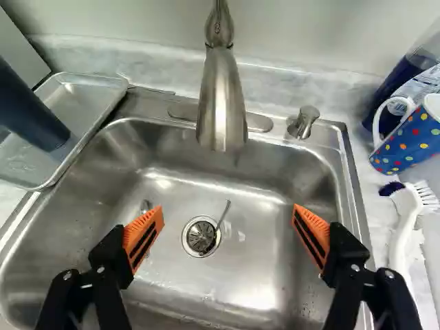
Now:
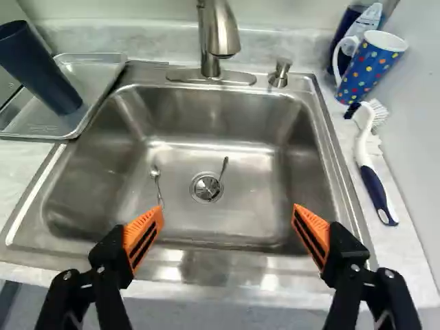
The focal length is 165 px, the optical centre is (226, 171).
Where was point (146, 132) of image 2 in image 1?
[142, 163]
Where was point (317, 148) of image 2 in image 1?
hidden
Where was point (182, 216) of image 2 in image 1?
[168, 270]
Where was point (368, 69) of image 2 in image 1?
[422, 145]
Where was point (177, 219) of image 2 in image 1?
[161, 273]
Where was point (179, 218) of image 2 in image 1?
[165, 272]
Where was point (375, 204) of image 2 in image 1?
out of view
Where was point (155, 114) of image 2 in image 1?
[154, 148]
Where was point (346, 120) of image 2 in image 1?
[382, 198]
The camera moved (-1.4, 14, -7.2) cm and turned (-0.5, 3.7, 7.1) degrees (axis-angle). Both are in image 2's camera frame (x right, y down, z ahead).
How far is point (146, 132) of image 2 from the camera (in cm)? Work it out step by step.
In image 1: (142, 163)
Lens distortion: small
Corrected for the turn = (142, 163) rotated by (0.5, -3.7, -7.1) degrees = (128, 173)
Parallax in y = 173 − 132 = 41 px
Pixels from centre = 173 − 171 = 2 px
Depth = (focal length × move down − pixels from centre × move ahead) ÷ parallax = (165 × 14 − 2 × (-7.2)) ÷ 41 = (2310 − (-14.4)) ÷ 41 = 2324.4 ÷ 41 = 56.7 cm
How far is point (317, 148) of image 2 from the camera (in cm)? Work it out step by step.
In image 1: hidden, so can't triangulate
Estimated depth ≈ 37.0 cm
